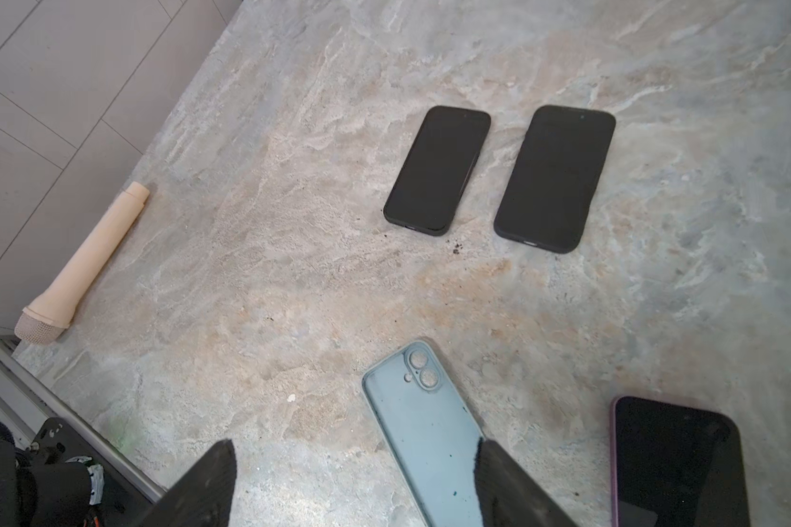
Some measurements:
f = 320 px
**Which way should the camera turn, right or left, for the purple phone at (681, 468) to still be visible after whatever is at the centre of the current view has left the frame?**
right

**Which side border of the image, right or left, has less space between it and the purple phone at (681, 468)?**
right

